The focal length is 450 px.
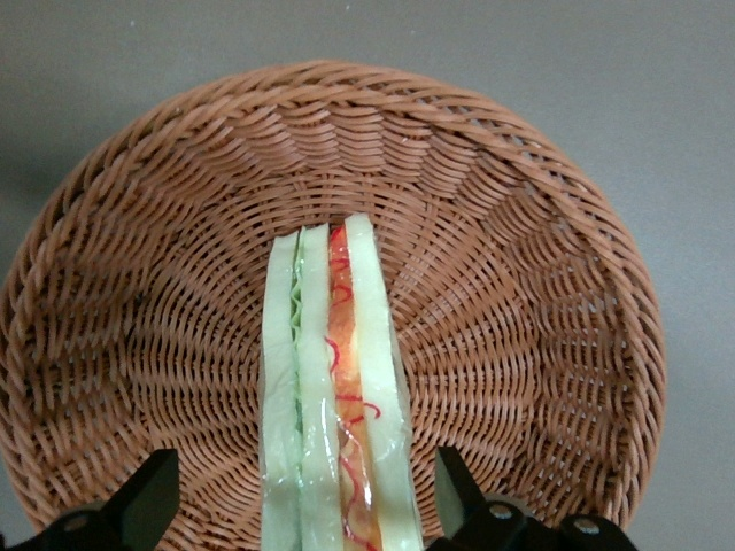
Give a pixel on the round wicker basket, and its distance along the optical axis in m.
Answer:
(517,288), 0.227 m

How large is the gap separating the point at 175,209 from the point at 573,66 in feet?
0.677

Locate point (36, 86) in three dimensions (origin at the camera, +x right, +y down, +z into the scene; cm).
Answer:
(-16.3, -9.5, 21.6)

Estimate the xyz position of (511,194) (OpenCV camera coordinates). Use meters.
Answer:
(0.061, -0.037, 0.191)

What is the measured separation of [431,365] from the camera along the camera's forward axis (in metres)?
0.230

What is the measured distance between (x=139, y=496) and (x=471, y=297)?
6.41 inches

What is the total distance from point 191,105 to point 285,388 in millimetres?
112

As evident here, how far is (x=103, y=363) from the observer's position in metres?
0.222

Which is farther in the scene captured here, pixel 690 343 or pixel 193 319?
pixel 690 343

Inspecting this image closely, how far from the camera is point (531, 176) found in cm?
17.4

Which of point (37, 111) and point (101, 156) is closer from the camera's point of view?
point (101, 156)

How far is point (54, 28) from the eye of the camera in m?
0.212

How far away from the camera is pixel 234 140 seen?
0.184m

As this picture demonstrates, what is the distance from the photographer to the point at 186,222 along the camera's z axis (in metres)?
0.214

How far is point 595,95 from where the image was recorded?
0.734 feet

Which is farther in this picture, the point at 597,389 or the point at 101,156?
the point at 597,389

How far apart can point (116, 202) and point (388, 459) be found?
150 mm

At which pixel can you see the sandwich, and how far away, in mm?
(334,392), 154 mm

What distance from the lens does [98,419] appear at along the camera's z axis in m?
0.222
